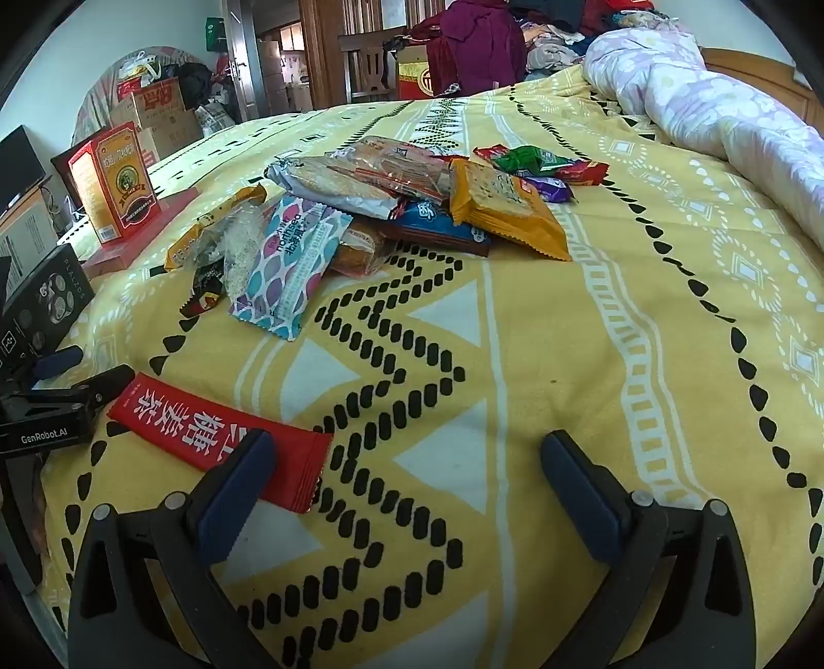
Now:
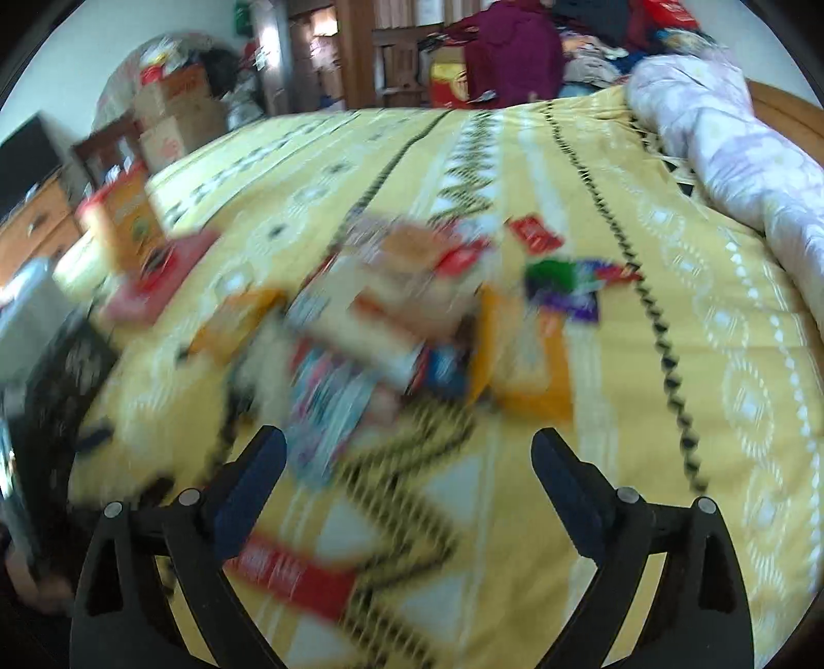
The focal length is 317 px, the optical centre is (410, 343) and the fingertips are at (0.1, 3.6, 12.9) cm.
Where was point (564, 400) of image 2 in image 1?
[555, 231]
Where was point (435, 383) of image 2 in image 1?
[415, 218]
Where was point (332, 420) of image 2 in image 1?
[304, 252]
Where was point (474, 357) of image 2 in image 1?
[453, 196]
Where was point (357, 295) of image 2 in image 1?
[332, 165]
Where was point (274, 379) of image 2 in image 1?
[243, 241]
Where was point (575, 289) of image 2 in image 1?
[546, 175]
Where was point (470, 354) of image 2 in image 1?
[449, 201]
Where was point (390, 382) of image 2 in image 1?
[369, 213]
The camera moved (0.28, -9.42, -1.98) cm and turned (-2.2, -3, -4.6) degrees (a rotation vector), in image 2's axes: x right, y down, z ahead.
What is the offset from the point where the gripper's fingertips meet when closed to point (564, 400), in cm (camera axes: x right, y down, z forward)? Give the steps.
In image 1: (555, 231)
Lens distortion: too large to triangulate
Depth by eye: about 16.5 cm
Right of the camera: about 8.9 cm
Down from the camera: about 3.3 cm
From the fingertips = (right, down, depth) - fingertips = (8.9, 3.3, 16.5) - (0.1, 3.6, 12.9) = (8.8, -0.3, 3.6) cm
Is that point where the fingertips would close? no
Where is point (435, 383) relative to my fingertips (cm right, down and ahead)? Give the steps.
In image 1: (415, 218)
Lens distortion: small
Corrected for the turn = (415, 218) rotated by (2.2, 3, 4.6) degrees = (443, 205)
Disparity in y = 205 - 383 = -178 px
Pixels from centre = 205 - 343 = -138 px
Depth = (focal length * move down - pixels from centre * move ahead) / disparity = (317 * (-9.42) - (-138) * (-1.98)) / (-178) = (-2986.14 - 273.24) / (-178) = -3259.38 / (-178) = 18.3 cm
Right of the camera = (x - centre x) * depth / focal length = (435 - 410) * 18.3 / 317 = 1.4 cm
Down from the camera = (y - centre y) * depth / focal length = (383 - 343) * 18.3 / 317 = 2.3 cm
From the fingertips = (right, down, depth) - fingertips = (1.4, 2.3, 18.3) - (0.1, 3.6, 12.9) = (1.3, -1.3, 5.4) cm
Is that point where the fingertips would close? no
